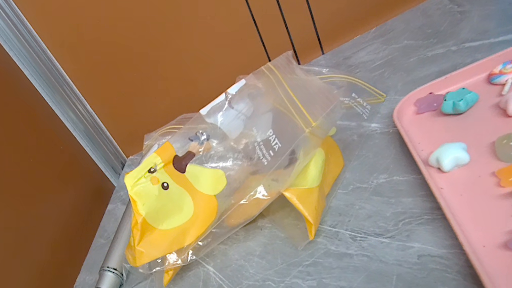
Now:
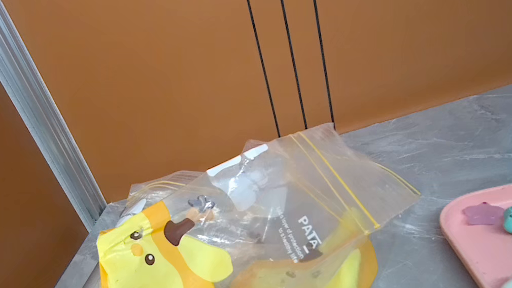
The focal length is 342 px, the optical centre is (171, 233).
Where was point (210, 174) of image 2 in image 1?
[202, 113]
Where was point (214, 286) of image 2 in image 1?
[215, 197]
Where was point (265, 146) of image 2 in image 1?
[243, 81]
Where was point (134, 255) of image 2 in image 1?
[153, 184]
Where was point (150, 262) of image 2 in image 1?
[166, 188]
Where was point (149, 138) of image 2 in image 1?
[153, 90]
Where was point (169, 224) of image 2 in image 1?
[175, 157]
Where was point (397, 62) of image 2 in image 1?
out of view
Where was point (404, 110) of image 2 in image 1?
[384, 17]
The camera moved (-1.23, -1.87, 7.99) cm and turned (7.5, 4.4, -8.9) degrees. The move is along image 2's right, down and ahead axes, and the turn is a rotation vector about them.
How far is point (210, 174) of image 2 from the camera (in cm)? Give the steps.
Same point in image 1: (202, 113)
Lens distortion: small, but non-square pixels can throw off triangulation
Depth by eye ≈ 26.8 cm
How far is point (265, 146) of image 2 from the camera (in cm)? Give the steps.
Same point in image 1: (243, 81)
Lens distortion: small, but non-square pixels can throw off triangulation
Depth by eye ≈ 26.3 cm
